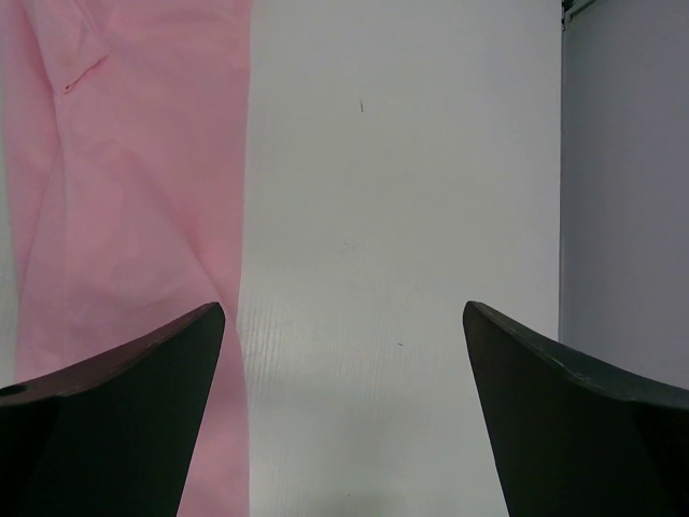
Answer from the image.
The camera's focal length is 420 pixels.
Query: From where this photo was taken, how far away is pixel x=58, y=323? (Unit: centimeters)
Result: 28.8 cm
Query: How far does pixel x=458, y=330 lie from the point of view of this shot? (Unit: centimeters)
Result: 44.3 cm
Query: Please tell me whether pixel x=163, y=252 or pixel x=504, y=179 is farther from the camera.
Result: Pixel x=504, y=179
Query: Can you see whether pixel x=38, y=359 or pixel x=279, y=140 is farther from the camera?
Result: Pixel x=279, y=140
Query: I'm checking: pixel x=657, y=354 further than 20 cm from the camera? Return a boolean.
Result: True
